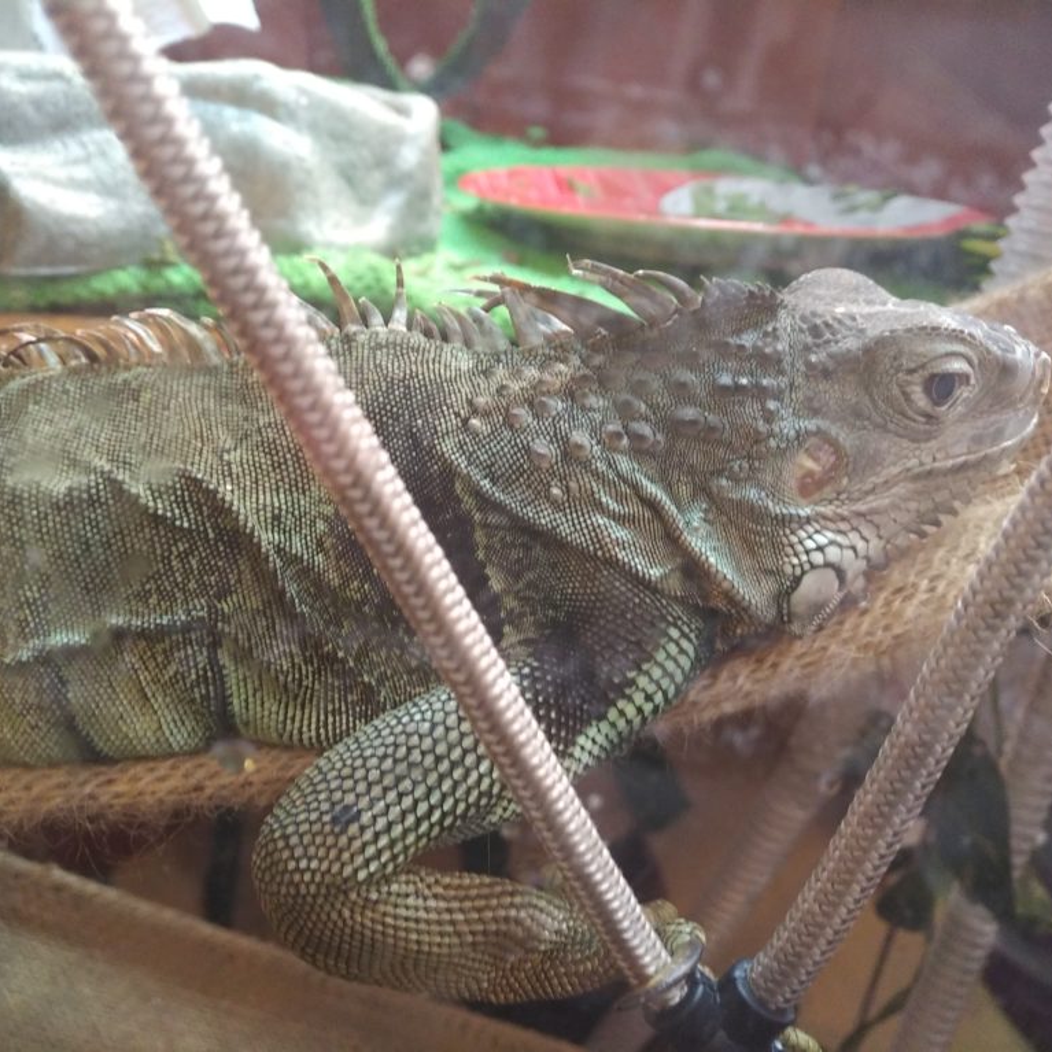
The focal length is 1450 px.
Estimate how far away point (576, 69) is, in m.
0.62
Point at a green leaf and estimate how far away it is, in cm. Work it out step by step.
Location: (973, 827)
Edge pixels: (959, 742), (999, 921)
Apparent size = sqrt((999 - 959)**2 + (921 - 742)**2) = 183 px
Real size ~ 6.0 cm
Distance from the camera = focal length * real size / apparent size = 1450 * 6.0 / 183 = 47.5 cm
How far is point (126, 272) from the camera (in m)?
0.59
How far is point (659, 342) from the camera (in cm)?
50.5
